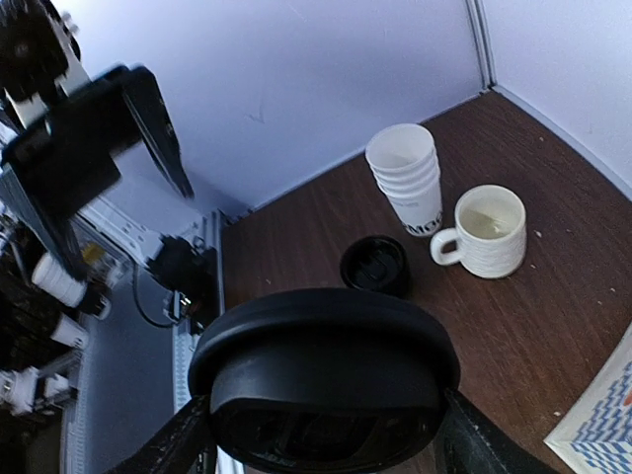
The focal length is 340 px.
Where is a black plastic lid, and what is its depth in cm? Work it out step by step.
Location: (373, 266)
Edges: (342, 257), (407, 269)
Size in the image = √((407 − 342)² + (269 − 257)²) = 66 px
Physical size ≈ 8.9 cm
Distance from the camera = focal length × physical size / size in the image = 340 × 8.9 / 66 = 45.8 cm
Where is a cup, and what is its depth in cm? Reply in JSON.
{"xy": [499, 206], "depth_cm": 41.1}
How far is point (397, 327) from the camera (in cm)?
8.2
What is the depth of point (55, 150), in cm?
14.9
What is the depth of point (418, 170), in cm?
38.8
